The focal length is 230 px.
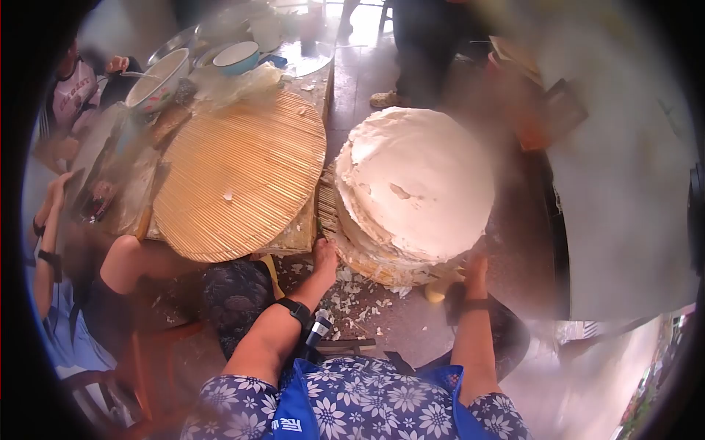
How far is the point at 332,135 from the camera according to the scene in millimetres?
978

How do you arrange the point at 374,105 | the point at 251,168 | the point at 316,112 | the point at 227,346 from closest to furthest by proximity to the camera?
1. the point at 227,346
2. the point at 251,168
3. the point at 316,112
4. the point at 374,105

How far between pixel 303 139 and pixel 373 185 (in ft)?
0.55

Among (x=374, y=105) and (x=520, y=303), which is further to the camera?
(x=374, y=105)

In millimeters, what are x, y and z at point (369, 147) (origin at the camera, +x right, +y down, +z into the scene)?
(11, -142, 434)

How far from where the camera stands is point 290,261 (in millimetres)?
802

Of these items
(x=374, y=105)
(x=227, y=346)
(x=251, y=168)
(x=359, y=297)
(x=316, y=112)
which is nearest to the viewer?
(x=227, y=346)

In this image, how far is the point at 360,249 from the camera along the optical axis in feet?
1.79

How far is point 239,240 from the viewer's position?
0.34 m

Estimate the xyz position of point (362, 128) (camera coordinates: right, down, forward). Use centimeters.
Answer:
(-0.1, -19.4, 45.2)

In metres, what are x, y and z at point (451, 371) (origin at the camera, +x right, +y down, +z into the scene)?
(0.140, 0.242, 0.274)

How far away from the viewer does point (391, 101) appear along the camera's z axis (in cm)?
104.6

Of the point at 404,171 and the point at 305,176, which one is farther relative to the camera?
the point at 404,171

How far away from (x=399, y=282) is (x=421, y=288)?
13.24 inches

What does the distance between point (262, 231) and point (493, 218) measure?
0.99 metres

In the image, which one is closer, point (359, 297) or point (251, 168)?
point (251, 168)

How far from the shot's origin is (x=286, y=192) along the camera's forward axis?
377mm

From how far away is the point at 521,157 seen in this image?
0.94 m

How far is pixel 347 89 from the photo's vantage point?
108.1cm

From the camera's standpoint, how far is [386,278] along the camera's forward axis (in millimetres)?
546

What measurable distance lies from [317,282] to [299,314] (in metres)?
0.08

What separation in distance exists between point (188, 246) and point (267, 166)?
0.22 meters

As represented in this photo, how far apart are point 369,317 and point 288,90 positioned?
77.4 centimetres
